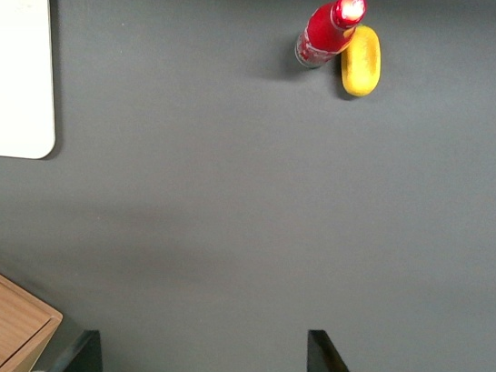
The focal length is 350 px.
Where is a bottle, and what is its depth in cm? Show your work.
Pixel: (328, 34)
Edges: (311, 17), (349, 41)
Size in the image = √((349 − 311)² + (41 − 17)²) = 45 px
Actual size ≈ 4.8 cm
Depth = focal length × actual size / size in the image = 350 × 4.8 / 45 = 37.3 cm
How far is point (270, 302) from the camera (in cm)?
58.8
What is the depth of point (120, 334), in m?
0.622
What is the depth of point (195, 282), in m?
0.586
